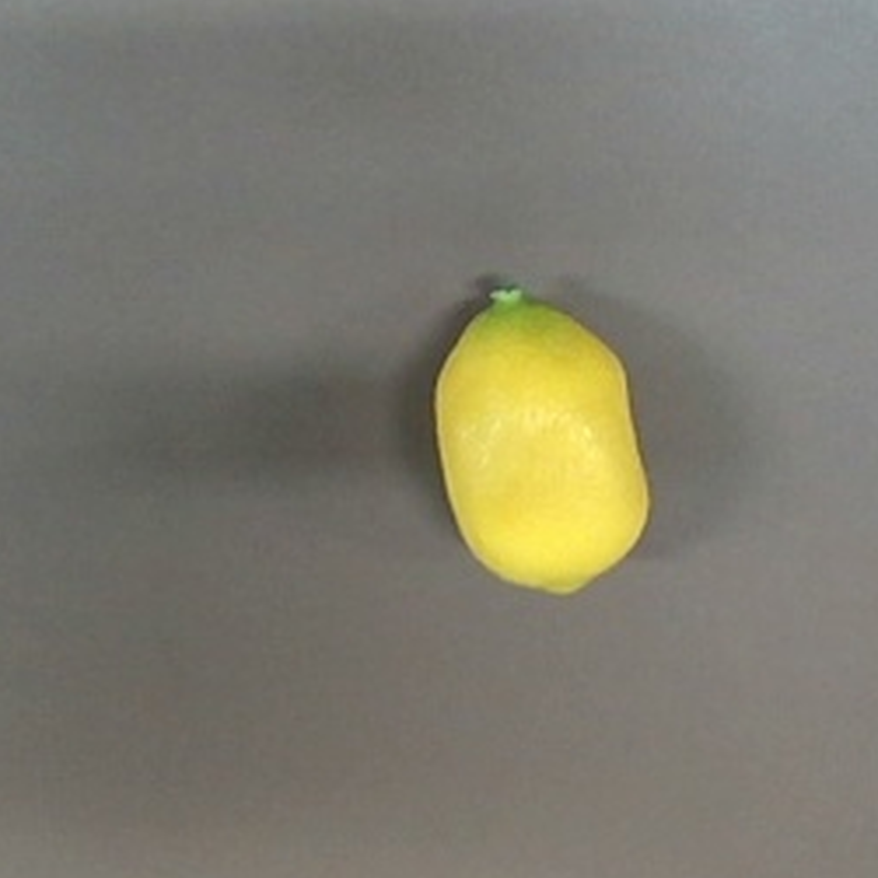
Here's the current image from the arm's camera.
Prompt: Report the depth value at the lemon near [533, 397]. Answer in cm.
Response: 38.1 centimeters

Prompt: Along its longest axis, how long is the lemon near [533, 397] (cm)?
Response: 9.3 centimeters

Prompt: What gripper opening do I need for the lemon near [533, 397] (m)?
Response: 0.057 meters

